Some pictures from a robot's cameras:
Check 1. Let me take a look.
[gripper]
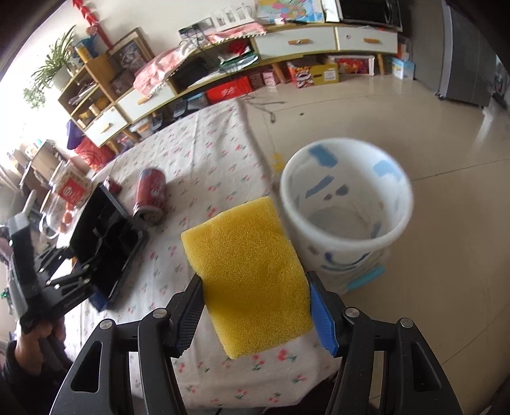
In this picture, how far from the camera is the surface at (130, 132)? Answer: I'd say 1102 millimeters.
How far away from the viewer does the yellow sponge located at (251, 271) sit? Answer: The yellow sponge located at (251, 271) sits about 107 millimeters away.
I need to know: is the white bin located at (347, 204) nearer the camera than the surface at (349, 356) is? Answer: No.
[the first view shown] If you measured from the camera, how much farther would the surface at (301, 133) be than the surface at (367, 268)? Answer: 401 millimeters more distance.
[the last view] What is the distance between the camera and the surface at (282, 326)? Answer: About 99 millimeters from the camera.
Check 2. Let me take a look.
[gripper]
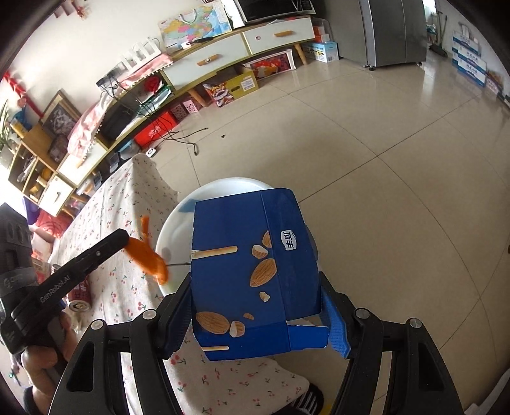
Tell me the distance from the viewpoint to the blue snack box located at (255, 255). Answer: I'd say 106 millimeters.
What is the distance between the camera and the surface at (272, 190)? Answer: About 136 millimeters.
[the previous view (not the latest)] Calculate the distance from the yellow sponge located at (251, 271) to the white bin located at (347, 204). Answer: Around 353 millimeters.
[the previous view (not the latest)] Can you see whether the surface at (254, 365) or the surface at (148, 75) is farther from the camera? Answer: Farther: the surface at (148, 75)
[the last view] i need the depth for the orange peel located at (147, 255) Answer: Somewhere near 172 millimeters.
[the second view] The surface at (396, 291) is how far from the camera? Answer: 380 millimeters or so.
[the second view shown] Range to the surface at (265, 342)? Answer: It's 86 millimeters away.
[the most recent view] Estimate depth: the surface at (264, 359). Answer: 295 millimeters from the camera.
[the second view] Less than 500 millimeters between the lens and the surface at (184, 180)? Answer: No.
